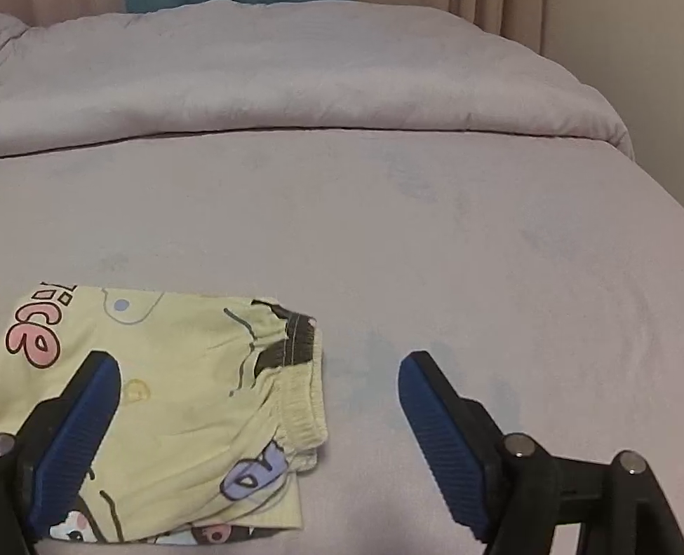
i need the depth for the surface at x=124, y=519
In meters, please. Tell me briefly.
0.196 meters, roughly.
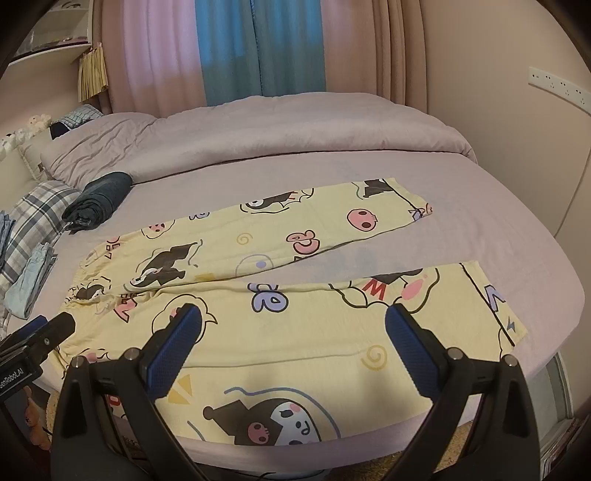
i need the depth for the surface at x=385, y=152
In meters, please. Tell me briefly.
0.590 meters, roughly.
